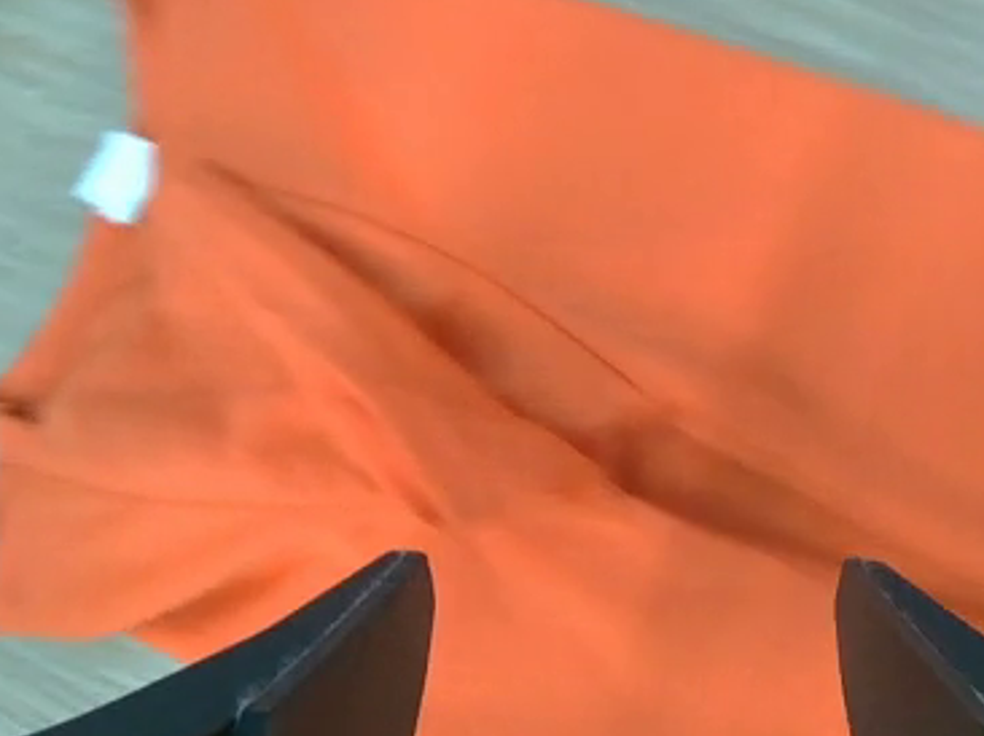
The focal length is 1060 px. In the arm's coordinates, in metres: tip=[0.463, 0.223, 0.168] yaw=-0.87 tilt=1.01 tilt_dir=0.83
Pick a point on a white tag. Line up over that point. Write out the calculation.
White tag: at (114, 189)
Going straight down, the gripper lands at: (739, 589)
Gap right in the picture ≈ -0.199 m
Gap up in the picture ≈ 0.125 m
Picture right, in the arm's axes = (cos(yaw), sin(yaw)) = (cos(-0.87), sin(-0.87)) = (0.645, -0.764)
Picture up, in the arm's axes = (-sin(yaw), cos(yaw)) = (0.764, 0.645)
Move = gap right · picture right + gap up · picture up = -0.199 · (0.645, -0.764) + 0.125 · (0.764, 0.645) = (-0.033, 0.233) m
New position = tip + move = (0.463, 0.223) + (-0.033, 0.233) = (0.430, 0.456) m
Distance to move = √((-0.033)² + 0.233²) = 0.235 m
Already lined up (within 0.02 m)? 0.235 ≥ 0.02, so no
